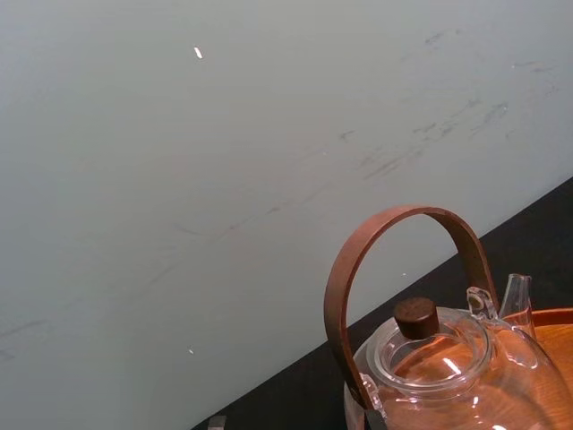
range to the point at [526, 23] (centimetres) = 45.3
depth reading for the point at [388, 299] (centimetres) = 47.9
the point at [457, 405]–the point at [67, 307] distance (centimetres) = 39.0
the point at [70, 317] z-depth (centimetres) = 39.1
